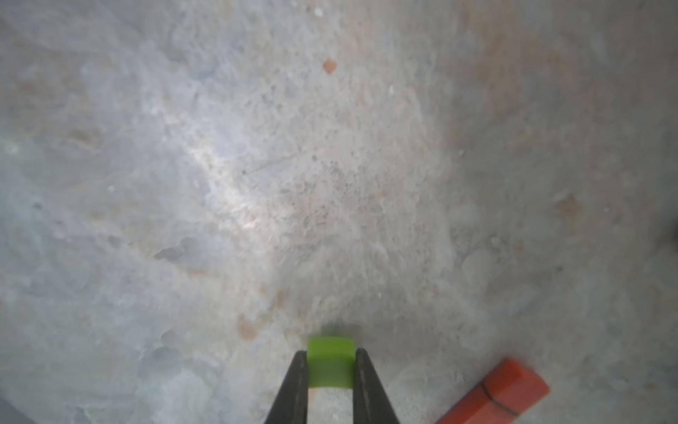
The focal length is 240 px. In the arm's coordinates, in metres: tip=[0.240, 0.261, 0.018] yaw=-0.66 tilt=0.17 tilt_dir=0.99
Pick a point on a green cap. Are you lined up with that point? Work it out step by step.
Green cap: pixel (331, 366)
Going straight down, the gripper lands at: (330, 360)
Gap right in the picture ~ 0.000 m
Gap up in the picture ~ 0.005 m, after correcting for the viewing angle (in raw pixels, the point is below the landing spot)
Picture right, in the arm's axes = (cos(yaw), sin(yaw)) = (cos(-0.66), sin(-0.66)) = (0.790, -0.613)
Picture up, in the arm's axes = (-sin(yaw), cos(yaw)) = (0.613, 0.790)
Move = gap right * picture right + gap up * picture up = 0.000 * (0.790, -0.613) + 0.005 * (0.613, 0.790) = (0.003, 0.004) m
Target = tip + move = (0.240, 0.261) + (0.003, 0.004) = (0.243, 0.265) m
Length of the move = sqrt(0.003**2 + 0.004**2) = 0.005 m
Lined up (within 0.02 m)? 0.005 < 0.02, so yes
